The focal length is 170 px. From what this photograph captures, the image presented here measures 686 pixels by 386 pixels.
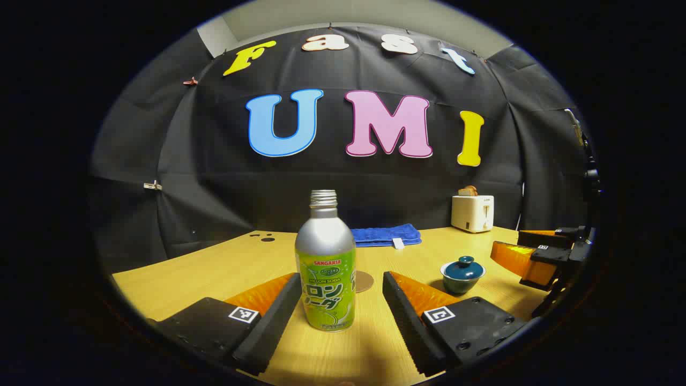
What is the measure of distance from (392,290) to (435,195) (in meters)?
0.66

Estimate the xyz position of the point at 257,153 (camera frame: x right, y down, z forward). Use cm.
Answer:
(-33.2, -19.2, 59.7)

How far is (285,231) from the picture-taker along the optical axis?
679 millimetres

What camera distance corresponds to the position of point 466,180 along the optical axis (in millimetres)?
648

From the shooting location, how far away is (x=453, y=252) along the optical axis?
38.9 cm

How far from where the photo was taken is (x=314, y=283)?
0.477 ft

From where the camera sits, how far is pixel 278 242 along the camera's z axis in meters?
0.57

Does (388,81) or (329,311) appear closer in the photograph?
(329,311)

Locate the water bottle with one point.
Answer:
(325,268)

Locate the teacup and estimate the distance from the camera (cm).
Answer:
(462, 274), 18.5 cm

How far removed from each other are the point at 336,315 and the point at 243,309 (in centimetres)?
12.1

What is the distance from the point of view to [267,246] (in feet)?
1.70

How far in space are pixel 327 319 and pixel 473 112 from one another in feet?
3.31

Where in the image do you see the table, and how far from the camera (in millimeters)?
(214, 268), 299 millimeters

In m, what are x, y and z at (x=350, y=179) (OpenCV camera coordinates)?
(0.033, -0.070, 0.635)

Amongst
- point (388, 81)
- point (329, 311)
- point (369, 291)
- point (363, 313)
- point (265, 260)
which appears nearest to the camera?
point (329, 311)

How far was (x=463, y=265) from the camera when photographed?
7.87 inches

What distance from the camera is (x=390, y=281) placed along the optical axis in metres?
0.12

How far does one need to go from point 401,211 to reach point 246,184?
64.7cm

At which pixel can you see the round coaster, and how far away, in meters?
[364, 281], 0.293 meters
